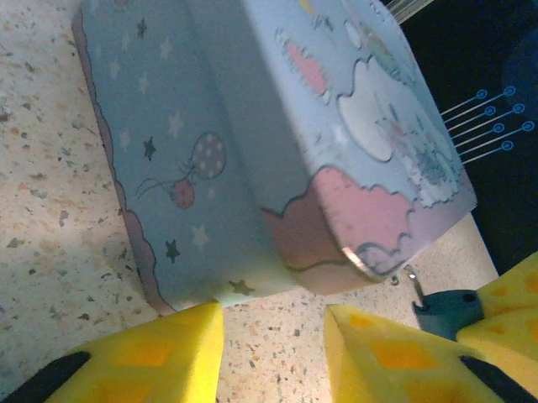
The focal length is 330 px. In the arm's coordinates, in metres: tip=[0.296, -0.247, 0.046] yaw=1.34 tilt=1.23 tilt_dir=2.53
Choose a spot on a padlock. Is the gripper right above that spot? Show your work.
Padlock: at (445, 309)
Going straight down, the gripper lands at: (200, 337)
Gap right in the image ≈ 0.070 m
Gap up in the image ≈ 0.013 m
Image right, in the arm's axes = (cos(yaw), sin(yaw)) = (cos(1.34), sin(1.34)) = (0.229, 0.973)
Image up, in the arm's axes = (-sin(yaw), cos(yaw)) = (-0.973, 0.229)
Move = gap right × image right + gap up × image up = 0.070 × (0.229, 0.973) + 0.013 × (-0.973, 0.229) = (0.003, 0.071) m
New position = tip + move = (0.296, -0.247) + (0.003, 0.071) = (0.299, -0.176) m
Distance to move = √(0.003² + 0.071²) = 0.071 m
Lined up (within 0.02 m)? 0.071 ≥ 0.02, so no
